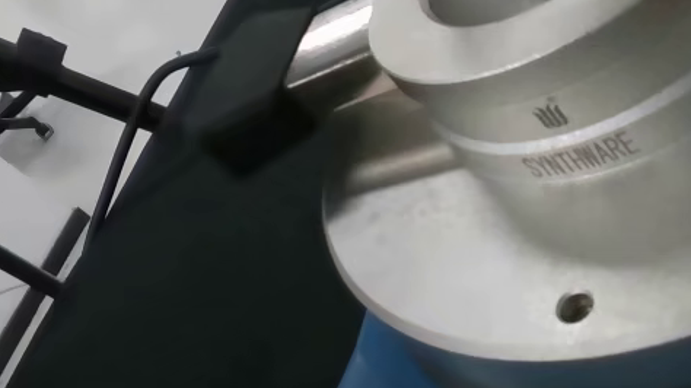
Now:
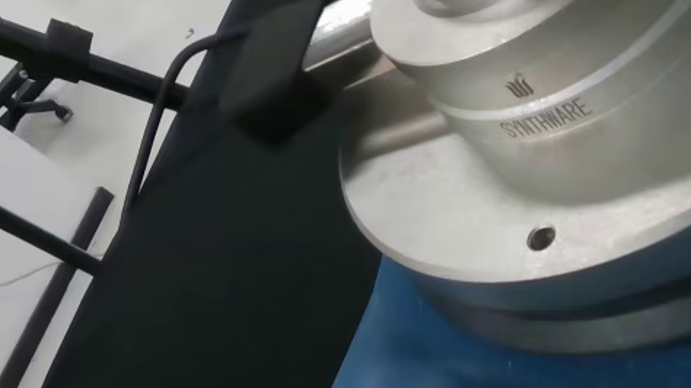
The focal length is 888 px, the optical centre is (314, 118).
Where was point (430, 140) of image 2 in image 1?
[434, 176]
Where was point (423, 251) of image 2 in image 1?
[421, 313]
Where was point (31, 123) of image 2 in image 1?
[10, 139]
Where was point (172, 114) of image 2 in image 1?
[147, 134]
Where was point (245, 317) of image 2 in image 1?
[210, 363]
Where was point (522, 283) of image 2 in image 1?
[548, 364]
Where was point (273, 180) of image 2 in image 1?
[249, 211]
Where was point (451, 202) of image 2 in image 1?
[457, 253]
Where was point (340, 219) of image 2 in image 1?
[320, 258]
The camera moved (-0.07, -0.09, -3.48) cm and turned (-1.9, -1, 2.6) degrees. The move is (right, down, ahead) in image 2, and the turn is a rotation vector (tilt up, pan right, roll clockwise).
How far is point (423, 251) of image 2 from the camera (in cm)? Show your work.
Match in image 1: (421, 313)
Lens distortion: small
Corrected for the turn = (421, 313) rotated by (1.9, 1, -2.6) degrees = (444, 277)
Disparity in y = 277 - 251 = 26 px
Pixels from centre = 277 - 118 = 159 px
Depth = (focal length · move down - pixels from centre · move ahead) / disparity = (888 · (-0.09) - 159 · (-3.48)) / 26 = (-79.92 - (-553.32)) / 26 = 473.4 / 26 = 18.2 cm
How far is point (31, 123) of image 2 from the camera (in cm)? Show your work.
Match in image 1: (10, 139)
Lens distortion: small
Corrected for the turn = (10, 139) rotated by (1.9, 1, -2.6) degrees = (28, 123)
Disparity in x = 28 - 31 = -3 px, too small to triangulate
Estimated depth ≈ 344.0 cm
